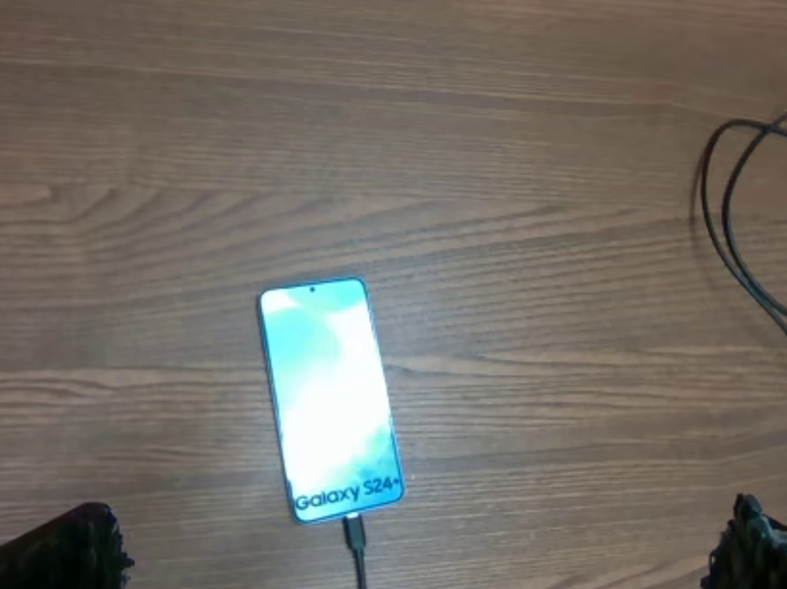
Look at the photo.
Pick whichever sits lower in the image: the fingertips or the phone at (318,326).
In the image, the fingertips appear lower than the phone at (318,326).
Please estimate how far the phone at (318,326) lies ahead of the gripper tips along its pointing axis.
Around 31.2 cm forward.
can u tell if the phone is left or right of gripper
I'm going with left.
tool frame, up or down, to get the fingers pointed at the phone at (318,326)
You'd move down.
